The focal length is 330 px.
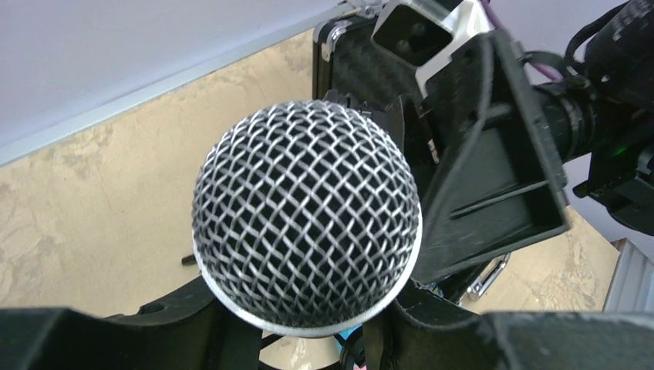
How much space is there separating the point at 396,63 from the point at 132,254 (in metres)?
0.375

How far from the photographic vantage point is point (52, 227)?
0.352 metres

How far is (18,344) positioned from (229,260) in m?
0.047

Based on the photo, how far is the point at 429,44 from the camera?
210 millimetres

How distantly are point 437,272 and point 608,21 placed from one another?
186mm

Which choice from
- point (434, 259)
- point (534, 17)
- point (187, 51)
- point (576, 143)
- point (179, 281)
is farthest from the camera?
point (534, 17)

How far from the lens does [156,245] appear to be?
376 mm

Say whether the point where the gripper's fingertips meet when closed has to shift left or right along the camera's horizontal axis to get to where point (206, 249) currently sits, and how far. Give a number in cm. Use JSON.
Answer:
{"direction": "left", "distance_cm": 2.3}

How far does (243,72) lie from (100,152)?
23.1 cm

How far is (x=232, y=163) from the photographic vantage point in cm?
8.3

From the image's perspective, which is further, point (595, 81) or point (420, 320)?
point (595, 81)

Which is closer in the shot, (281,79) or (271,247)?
(271,247)

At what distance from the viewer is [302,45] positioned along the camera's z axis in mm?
585

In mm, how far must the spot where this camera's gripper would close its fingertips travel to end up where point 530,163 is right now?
105

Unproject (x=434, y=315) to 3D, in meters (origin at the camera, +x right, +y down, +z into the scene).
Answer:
(0.021, 0.026, 0.066)

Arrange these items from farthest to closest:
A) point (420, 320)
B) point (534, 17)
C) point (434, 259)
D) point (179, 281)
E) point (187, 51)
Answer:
point (534, 17) > point (187, 51) > point (179, 281) > point (434, 259) > point (420, 320)

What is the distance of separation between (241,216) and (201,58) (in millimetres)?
506

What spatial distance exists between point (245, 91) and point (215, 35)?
0.096 m

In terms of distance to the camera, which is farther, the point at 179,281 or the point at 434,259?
the point at 179,281

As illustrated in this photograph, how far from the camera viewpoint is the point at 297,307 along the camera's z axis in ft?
0.259

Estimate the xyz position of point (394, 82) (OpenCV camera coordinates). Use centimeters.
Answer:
(7.8, -13.3, 41.6)

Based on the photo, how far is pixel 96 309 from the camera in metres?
0.333

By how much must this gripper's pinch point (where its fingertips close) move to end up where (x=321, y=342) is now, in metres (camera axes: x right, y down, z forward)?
(-0.005, 0.157, 0.239)

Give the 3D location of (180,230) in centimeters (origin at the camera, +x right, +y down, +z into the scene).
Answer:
(-18.0, 5.1, 39.1)

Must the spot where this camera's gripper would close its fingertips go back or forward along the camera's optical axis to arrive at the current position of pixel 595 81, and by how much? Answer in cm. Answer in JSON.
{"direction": "forward", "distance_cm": 3.8}

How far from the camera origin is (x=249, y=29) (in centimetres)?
54.6

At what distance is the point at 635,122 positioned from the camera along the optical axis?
191 millimetres
